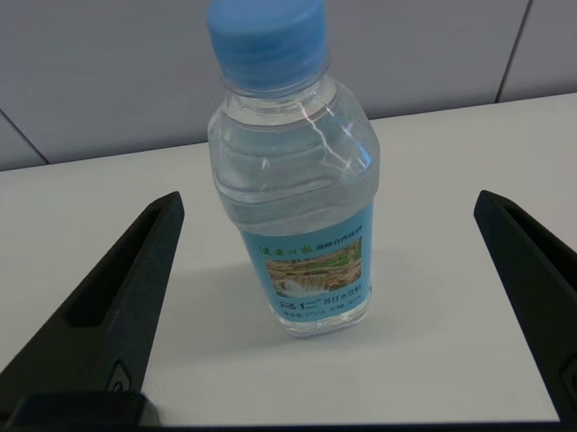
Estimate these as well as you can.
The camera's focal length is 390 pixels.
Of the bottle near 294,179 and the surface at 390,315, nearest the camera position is the bottle near 294,179.
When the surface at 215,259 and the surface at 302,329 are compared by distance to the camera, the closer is the surface at 302,329.
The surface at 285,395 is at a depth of two hundred six millimetres.
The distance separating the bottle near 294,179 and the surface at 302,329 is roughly one hundred fifteen millimetres.
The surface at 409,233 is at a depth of two hundred fifty-seven millimetres.
